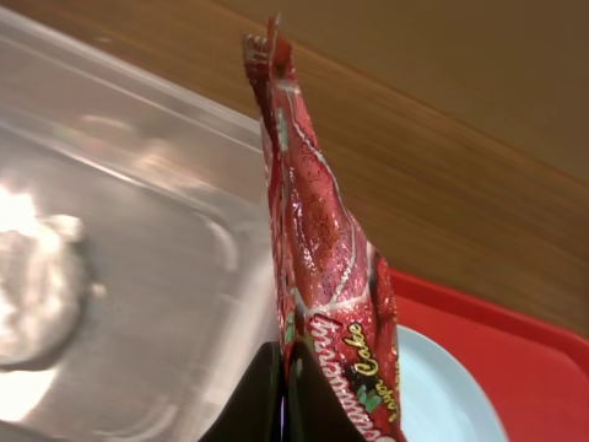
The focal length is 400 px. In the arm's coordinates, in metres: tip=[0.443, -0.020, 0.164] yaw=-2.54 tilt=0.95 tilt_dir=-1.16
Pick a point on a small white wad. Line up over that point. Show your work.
Small white wad: at (12, 289)
Going straight down, the gripper lands at: (214, 400)
Error right in the picture ≈ -0.124 m
Error up in the picture ≈ 0.057 m
Picture right, in the arm's axes = (cos(yaw), sin(yaw)) = (cos(-2.54), sin(-2.54)) = (-0.824, -0.566)
Picture up, in the arm's axes = (-sin(yaw), cos(yaw)) = (0.566, -0.824)
Move = error right · picture right + error up · picture up = -0.124 · (-0.824, -0.566) + 0.057 · (0.566, -0.824) = (0.134, 0.023) m
Goal = tip + move = (0.443, -0.020) + (0.134, 0.023) = (0.577, 0.003) m
Length of the move = √(0.134² + 0.023²) = 0.136 m
Already lined up (within 0.02 m)? 0.136 ≥ 0.02, so no
